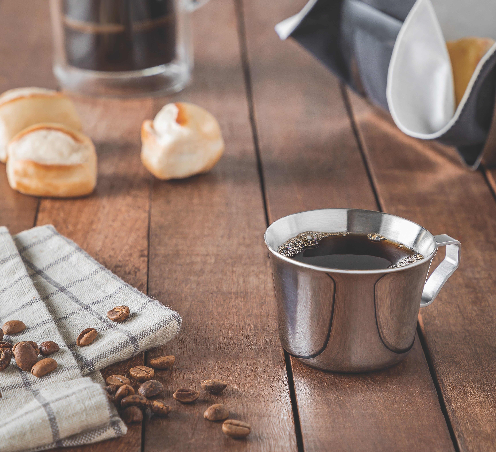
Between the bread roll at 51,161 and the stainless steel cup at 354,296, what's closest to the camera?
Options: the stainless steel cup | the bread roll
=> the stainless steel cup
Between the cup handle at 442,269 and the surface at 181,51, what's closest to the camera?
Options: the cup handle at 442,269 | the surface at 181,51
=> the cup handle at 442,269
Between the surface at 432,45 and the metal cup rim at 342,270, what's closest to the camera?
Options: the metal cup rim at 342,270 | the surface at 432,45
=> the metal cup rim at 342,270
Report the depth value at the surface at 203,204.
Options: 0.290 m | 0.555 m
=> 0.555 m
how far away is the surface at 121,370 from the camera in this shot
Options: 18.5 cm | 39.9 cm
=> 39.9 cm
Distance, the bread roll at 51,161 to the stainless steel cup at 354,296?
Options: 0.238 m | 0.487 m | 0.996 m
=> 0.238 m
